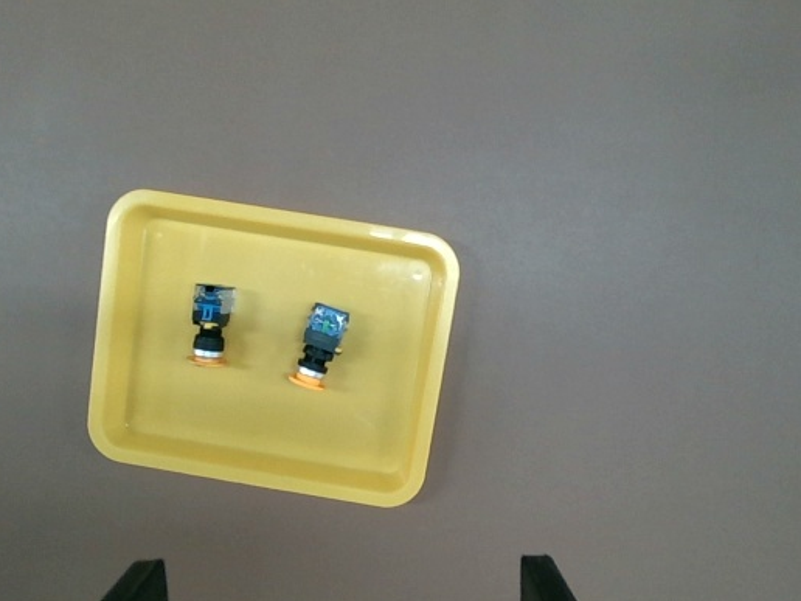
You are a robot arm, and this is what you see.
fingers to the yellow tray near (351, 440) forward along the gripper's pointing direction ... 43.2cm
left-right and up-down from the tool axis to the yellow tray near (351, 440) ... 1.8cm to the left; 8.2cm down
